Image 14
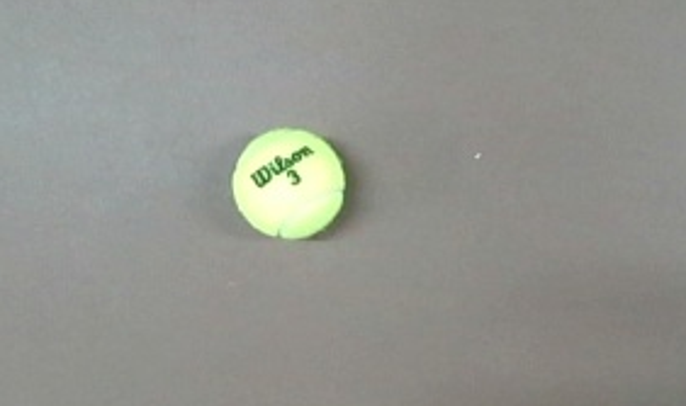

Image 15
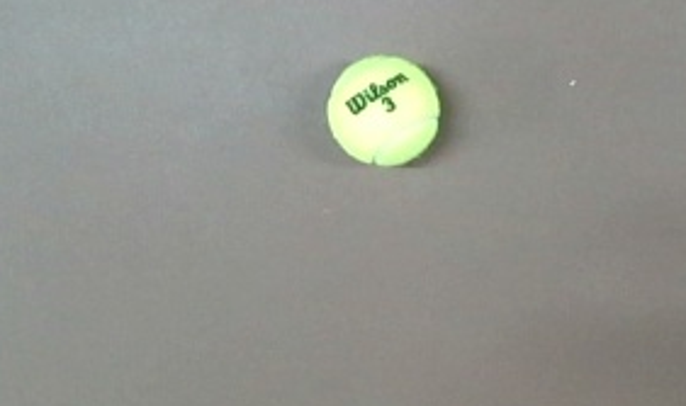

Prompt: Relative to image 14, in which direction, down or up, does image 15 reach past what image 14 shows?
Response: down

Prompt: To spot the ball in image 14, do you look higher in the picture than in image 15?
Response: no

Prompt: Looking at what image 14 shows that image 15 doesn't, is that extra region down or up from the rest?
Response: up

